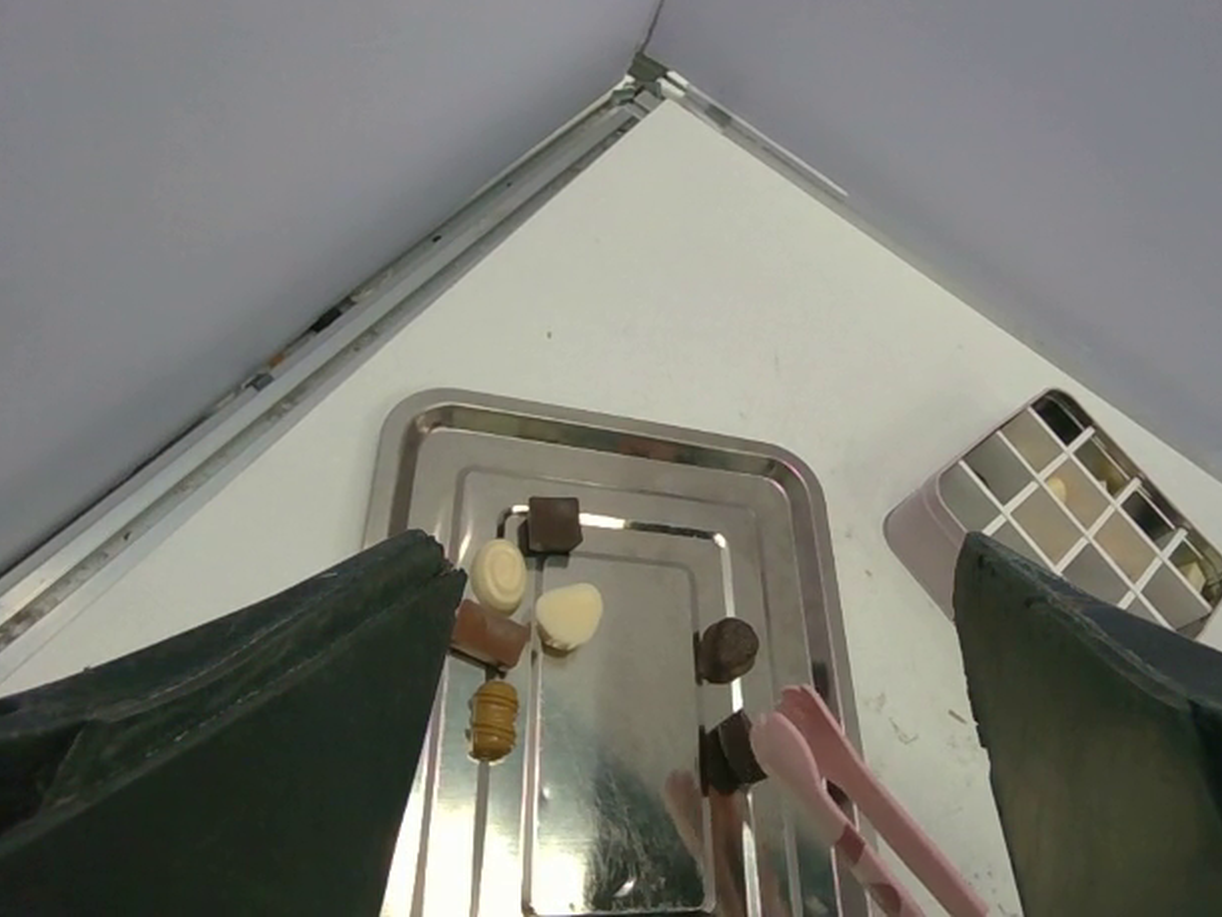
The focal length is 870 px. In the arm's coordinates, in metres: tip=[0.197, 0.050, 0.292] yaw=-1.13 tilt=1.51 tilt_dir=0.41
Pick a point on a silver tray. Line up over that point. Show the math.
Silver tray: at (572, 828)
Where the gripper would land: (448, 845)
Gap right in the picture ≈ 0.053 m
Gap up in the picture ≈ 0.011 m
Picture right, in the arm's axes = (cos(yaw), sin(yaw)) = (cos(-1.13), sin(-1.13)) = (0.427, -0.904)
Picture up, in the arm's axes = (-sin(yaw), cos(yaw)) = (0.904, 0.427)
Move = gap right × picture right + gap up × picture up = 0.053 × (0.427, -0.904) + 0.011 × (0.904, 0.427) = (0.033, -0.043) m
Target = tip + move = (0.197, 0.050) + (0.033, -0.043) = (0.230, 0.007) m
Length of the move = √(0.033² + (-0.043)²) = 0.054 m
Lined up before moving (within 0.02 m)? 0.054 ≥ 0.02, so no
